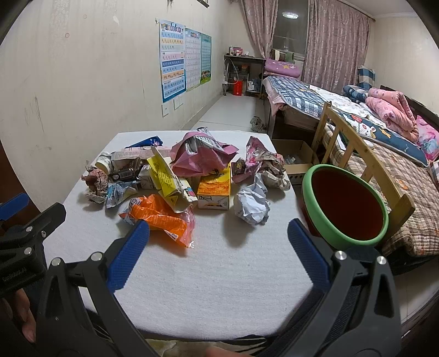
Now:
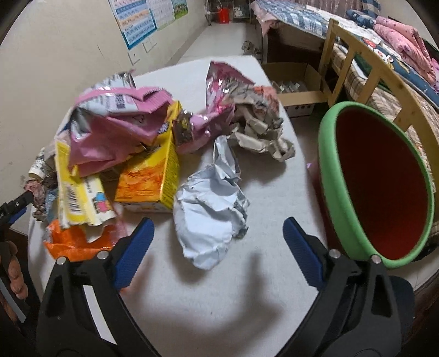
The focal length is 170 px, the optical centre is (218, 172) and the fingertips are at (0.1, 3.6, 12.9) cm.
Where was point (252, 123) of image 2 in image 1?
[272, 168]
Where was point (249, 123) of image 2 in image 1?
[271, 168]
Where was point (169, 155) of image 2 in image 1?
[230, 178]
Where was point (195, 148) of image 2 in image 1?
[239, 180]
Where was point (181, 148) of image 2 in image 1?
[234, 177]
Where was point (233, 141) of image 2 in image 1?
[263, 175]
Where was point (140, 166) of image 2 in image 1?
[213, 181]
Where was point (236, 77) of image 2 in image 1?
[261, 148]
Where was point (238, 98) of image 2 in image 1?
[266, 157]
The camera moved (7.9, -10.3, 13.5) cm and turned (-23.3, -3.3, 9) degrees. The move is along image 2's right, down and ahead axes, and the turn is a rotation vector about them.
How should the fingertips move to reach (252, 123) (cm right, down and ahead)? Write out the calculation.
In image 1: (272, 168)
Lens distortion: small
Without the rotation = (272, 168) rotated by (23.3, 3.3, -9) degrees = (282, 82)
Disparity in y = 82 - 123 = -41 px
Pixels from centre = 82 - 172 = -90 px
Depth = (focal length × move down - pixels from centre × move ahead) / disparity = (170 × (-10.3) - (-90) × 13.5) / (-41) = (-1751 - (-1215)) / (-41) = -536 / (-41) = 13.1 cm
Right of the camera ≈ 2.7 cm
Down from the camera ≈ -4.0 cm
From the fingertips = (right, down, depth) - fingertips = (2.7, -4.0, 13.1) - (0.1, 3.6, 12.9) = (2.6, -7.6, 0.2) cm
Between the fingers? no
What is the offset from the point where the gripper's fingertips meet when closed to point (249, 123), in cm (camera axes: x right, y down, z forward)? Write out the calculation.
In image 1: (271, 168)
Lens distortion: small
Without the rotation = (271, 168) rotated by (23.3, 3.3, -9) degrees = (281, 83)
Disparity in y = 83 - 123 = -40 px
Pixels from centre = 83 - 172 = -89 px
Depth = (focal length × move down - pixels from centre × move ahead) / disparity = (170 × (-10.3) - (-89) × 13.5) / (-40) = (-1751 - (-1201.5)) / (-40) = -549.5 / (-40) = 13.7 cm
Right of the camera ≈ 2.6 cm
Down from the camera ≈ -4.2 cm
From the fingertips = (right, down, depth) - fingertips = (2.6, -4.2, 13.7) - (0.1, 3.6, 12.9) = (2.5, -7.8, 0.8) cm
Between the fingers? no
